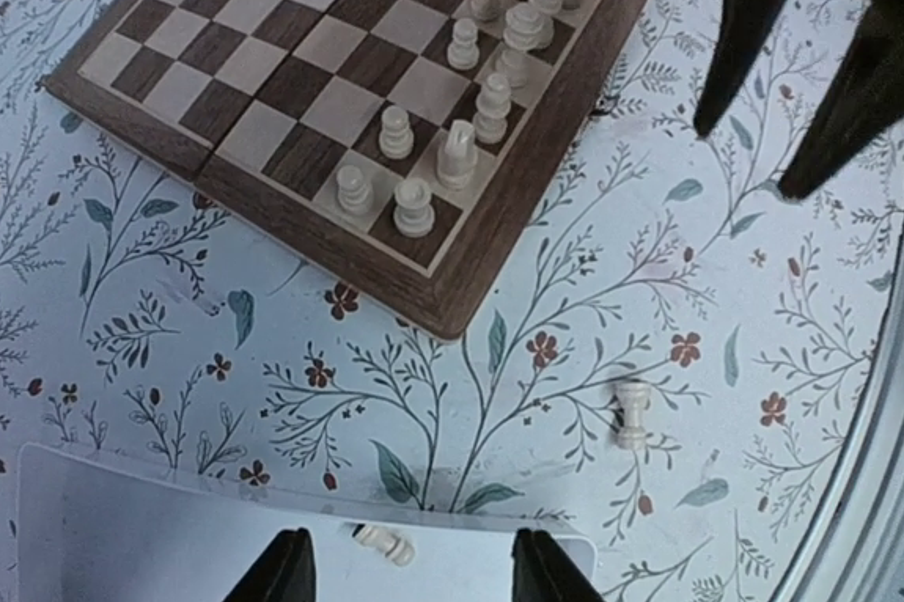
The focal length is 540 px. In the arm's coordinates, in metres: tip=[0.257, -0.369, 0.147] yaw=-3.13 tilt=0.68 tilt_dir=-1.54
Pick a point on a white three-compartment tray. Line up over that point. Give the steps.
White three-compartment tray: at (131, 554)
Going straight down, the gripper lands at: (420, 472)
Error right in the picture ≈ -0.147 m
Error up in the picture ≈ -0.051 m
Picture right, in the arm's axes = (cos(yaw), sin(yaw)) = (cos(-3.13), sin(-3.13)) = (-1.000, -0.012)
Picture up, in the arm's axes = (-sin(yaw), cos(yaw)) = (0.012, -1.000)
Move = error right × picture right + error up × picture up = -0.147 × (-1.000, -0.012) + (-0.051) × (0.012, -1.000) = (0.146, 0.053) m
Goal = tip + move = (0.257, -0.369) + (0.146, 0.053) = (0.403, -0.316) m
Length of the move = √(0.146² + 0.053²) = 0.155 m
Lined up to begin with (within 0.02 m)? 0.155 ≥ 0.02, so no
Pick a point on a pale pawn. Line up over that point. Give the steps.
Pale pawn: at (464, 54)
Going straight down, the gripper lands at: (420, 472)
Error right in the picture ≈ 0.023 m
Error up in the picture ≈ 0.191 m
Picture right, in the arm's axes = (cos(yaw), sin(yaw)) = (cos(-3.13), sin(-3.13)) = (-1.000, -0.012)
Picture up, in the arm's axes = (-sin(yaw), cos(yaw)) = (0.012, -1.000)
Move = error right × picture right + error up × picture up = 0.023 × (-1.000, -0.012) + 0.191 × (0.012, -1.000) = (-0.021, -0.191) m
Goal = tip + move = (0.257, -0.369) + (-0.021, -0.191) = (0.236, -0.560) m
Length of the move = √((-0.021)² + (-0.191)²) = 0.192 m
Lined up to begin with (within 0.02 m)? 0.192 ≥ 0.02, so no
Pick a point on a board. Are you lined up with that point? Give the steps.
Board: at (250, 58)
Going straight down, the gripper lands at: (420, 472)
Error right in the picture ≈ -0.086 m
Error up in the picture ≈ 0.201 m
Picture right, in the arm's axes = (cos(yaw), sin(yaw)) = (cos(-3.13), sin(-3.13)) = (-1.000, -0.012)
Picture up, in the arm's axes = (-sin(yaw), cos(yaw)) = (0.012, -1.000)
Move = error right × picture right + error up × picture up = -0.086 × (-1.000, -0.012) + 0.201 × (0.012, -1.000) = (0.088, -0.200) m
Goal = tip + move = (0.257, -0.369) + (0.088, -0.200) = (0.345, -0.569) m
Length of the move = √(0.088² + (-0.200)²) = 0.219 m
Lined up (within 0.02 m)? 0.219 ≥ 0.02, so no
